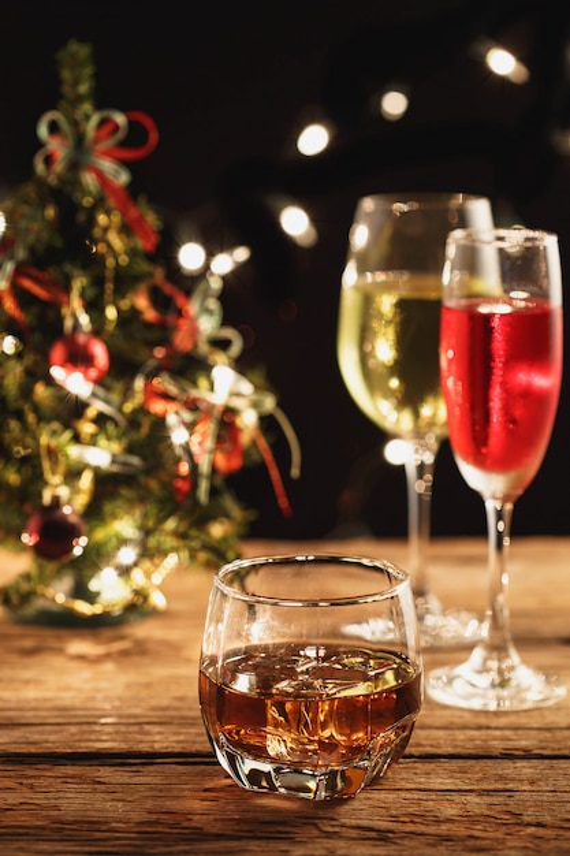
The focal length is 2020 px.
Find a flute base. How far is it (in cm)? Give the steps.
Position in the image: (494, 688)
Edge pixels: (425, 685), (565, 691)
Apparent span = sqrt((565 - 425)^2 + (691 - 685)^2) = 140 px
Actual span: about 6.4 cm
Distance = focal length * actual span / apparent span = 2020 * 6.4 / 140 = 92.3 cm
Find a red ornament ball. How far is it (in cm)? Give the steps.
Position in the image: (55, 531)
Edge pixels: (25, 528), (85, 535)
Apparent span = sqrt((85 - 25)^2 + (535 - 528)^2) = 60 px
Actual span: about 3.0 cm
Distance = focal length * actual span / apparent span = 2020 * 3.0 / 60 = 101.0 cm
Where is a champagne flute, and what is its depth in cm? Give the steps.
Position in the image: (498, 428)
Edge pixels: (494, 707), (502, 231)
Apparent span = sqrt((502 - 494)^2 + (707 - 231)^2) = 476 px
Actual span: about 21.8 cm
Distance = focal length * actual span / apparent span = 2020 * 21.8 / 476 = 92.5 cm
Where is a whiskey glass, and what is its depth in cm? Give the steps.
Position in the image: (309, 672)
Edge pixels: (298, 795), (320, 557)
Apparent span = sqrt((320 - 298)^2 + (795 - 557)^2) = 239 px
Actual span: about 9.4 cm
Distance = focal length * actual span / apparent span = 2020 * 9.4 / 239 = 79.4 cm
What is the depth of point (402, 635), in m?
0.808
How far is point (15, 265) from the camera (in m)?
1.030
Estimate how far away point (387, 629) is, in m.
0.807
